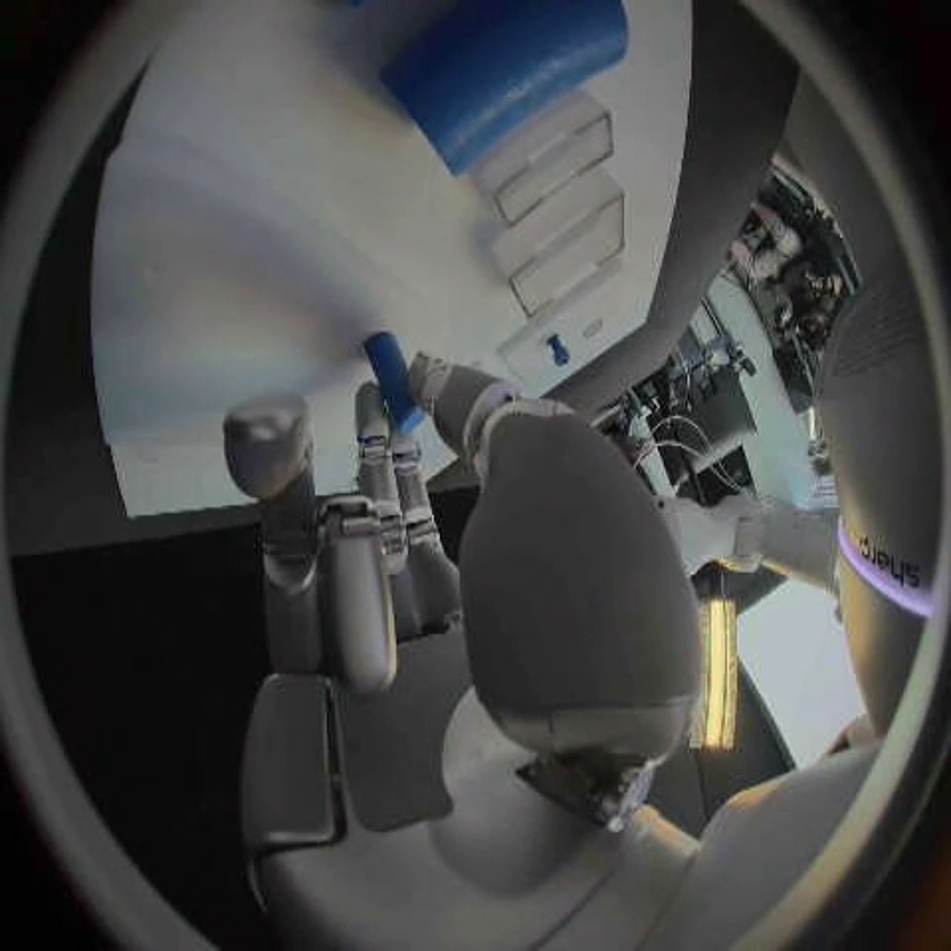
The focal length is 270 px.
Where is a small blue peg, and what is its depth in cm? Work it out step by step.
Position in the image: (389, 379)
Opposite edges: (377, 334), (410, 427)
Size in the image = √((410 - 377)² + (427 - 334)²) = 99 px
True size ≈ 4.1 cm
Depth = focal length × true size / size in the image = 270 × 4.1 / 99 = 11.2 cm
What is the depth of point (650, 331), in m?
0.314
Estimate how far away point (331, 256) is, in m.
0.079
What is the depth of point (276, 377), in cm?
10.8
